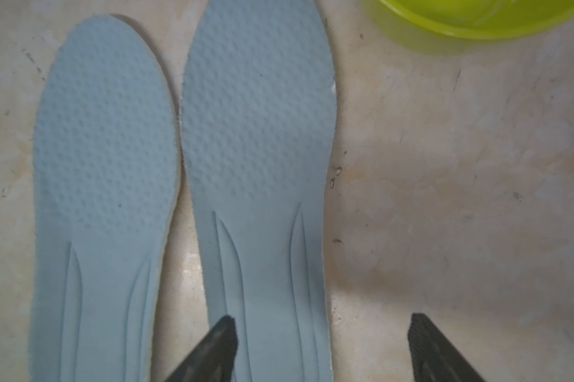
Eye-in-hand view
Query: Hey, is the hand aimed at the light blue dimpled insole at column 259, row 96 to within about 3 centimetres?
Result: nope
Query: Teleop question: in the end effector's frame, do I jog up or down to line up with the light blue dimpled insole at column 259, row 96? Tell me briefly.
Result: Shift up.
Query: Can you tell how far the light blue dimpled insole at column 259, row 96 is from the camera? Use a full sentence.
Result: The depth at the light blue dimpled insole at column 259, row 96 is 13.4 centimetres.
